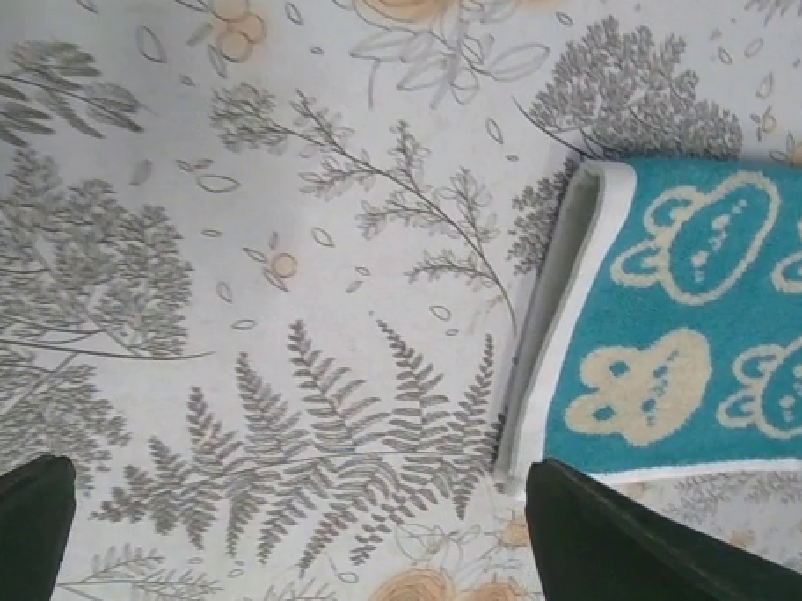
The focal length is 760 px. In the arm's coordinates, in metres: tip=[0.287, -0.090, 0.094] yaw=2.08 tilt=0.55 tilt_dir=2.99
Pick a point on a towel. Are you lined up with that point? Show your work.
Towel: pixel (792, 318)
Going straight down, the gripper lands at: (198, 315)
Offset right in the picture ≈ 0.240 m
Offset up in the picture ≈ -0.028 m
Picture right, in the arm's axes = (cos(yaw), sin(yaw)) = (cos(2.08), sin(2.08)) = (-0.487, 0.873)
Picture up, in the arm's axes = (-sin(yaw), cos(yaw)) = (-0.873, -0.487)
Move = offset right · picture right + offset up · picture up = 0.240 · (-0.487, 0.873) + (-0.028) · (-0.873, -0.487) = (-0.092, 0.223) m
Goal = tip + move = (0.287, -0.090) + (-0.092, 0.223) = (0.195, 0.133) m
Distance to move = √((-0.092)² + 0.223²) = 0.241 m
Lined up (within 0.02 m)? 0.241 ≥ 0.02, so no
